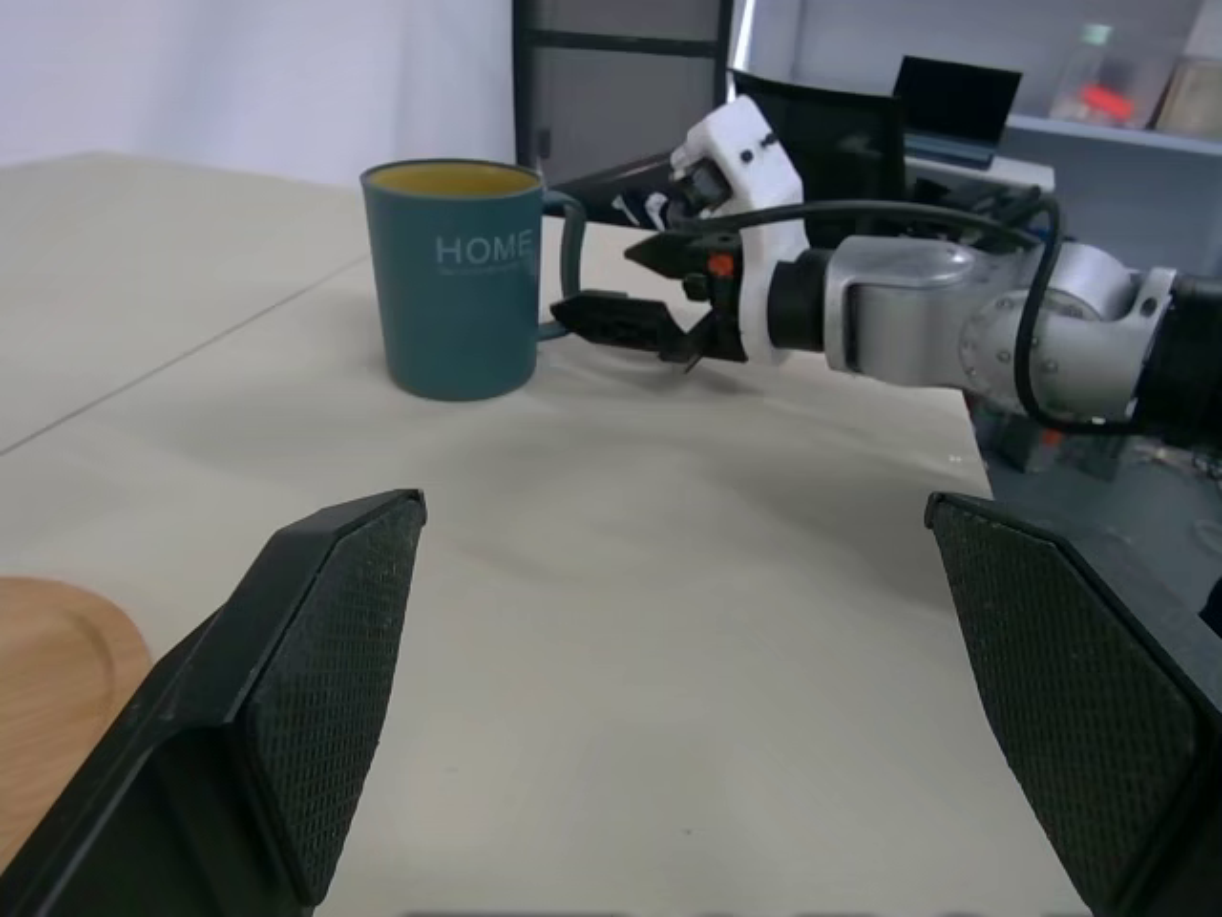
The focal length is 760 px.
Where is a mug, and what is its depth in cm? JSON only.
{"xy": [453, 276], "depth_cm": 32.0}
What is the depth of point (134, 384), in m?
0.36
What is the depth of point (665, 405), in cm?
36.9
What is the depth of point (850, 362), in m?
0.33
